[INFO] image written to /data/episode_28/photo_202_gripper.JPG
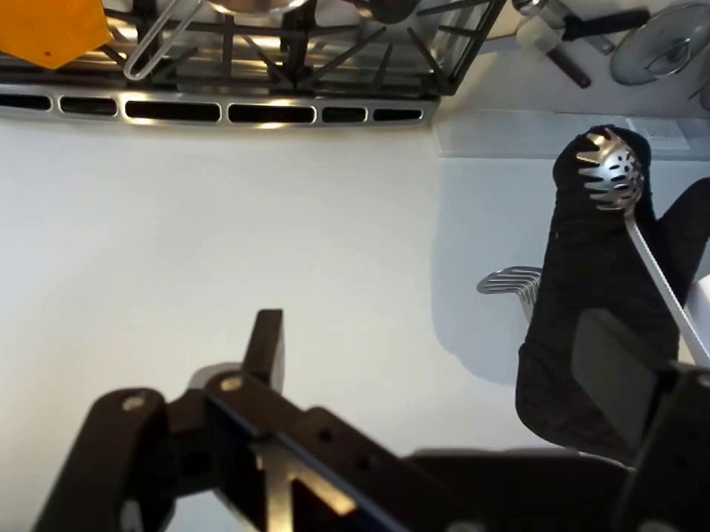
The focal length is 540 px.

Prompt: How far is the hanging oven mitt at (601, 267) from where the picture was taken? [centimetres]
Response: 58.4

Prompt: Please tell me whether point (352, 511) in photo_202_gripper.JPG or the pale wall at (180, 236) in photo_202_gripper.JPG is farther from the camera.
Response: pale wall at (180, 236) in photo_202_gripper.JPG

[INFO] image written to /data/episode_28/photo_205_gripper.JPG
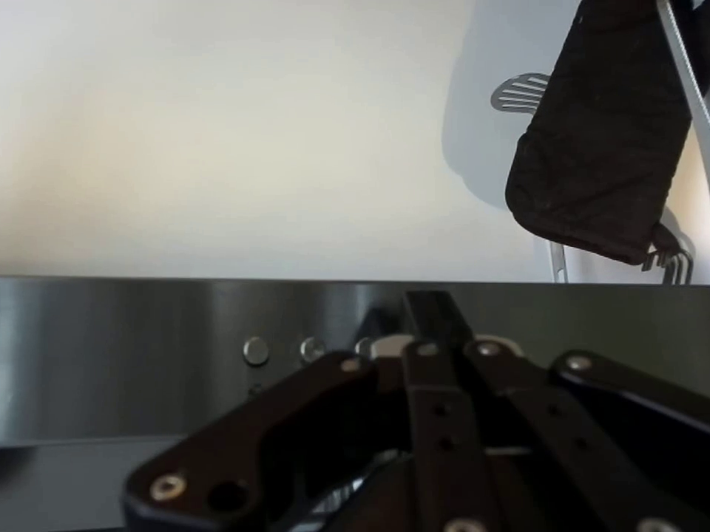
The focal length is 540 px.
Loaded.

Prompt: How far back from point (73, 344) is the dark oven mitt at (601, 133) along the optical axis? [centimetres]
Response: 37.7

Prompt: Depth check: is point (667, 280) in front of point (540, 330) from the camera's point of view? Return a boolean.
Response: false

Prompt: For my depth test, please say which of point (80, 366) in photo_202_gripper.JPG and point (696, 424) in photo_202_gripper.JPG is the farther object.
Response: point (80, 366) in photo_202_gripper.JPG

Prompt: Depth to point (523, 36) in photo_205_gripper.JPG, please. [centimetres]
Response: 83.3

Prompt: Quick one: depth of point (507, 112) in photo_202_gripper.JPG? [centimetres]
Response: 102.6

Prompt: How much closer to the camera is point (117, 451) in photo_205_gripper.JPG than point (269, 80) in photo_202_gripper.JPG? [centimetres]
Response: 63.1

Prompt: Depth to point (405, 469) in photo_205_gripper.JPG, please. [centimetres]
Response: 9.1

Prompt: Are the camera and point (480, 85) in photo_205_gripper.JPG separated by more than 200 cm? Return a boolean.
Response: false

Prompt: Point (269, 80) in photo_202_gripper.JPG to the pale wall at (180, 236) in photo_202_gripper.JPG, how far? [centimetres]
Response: 29.1

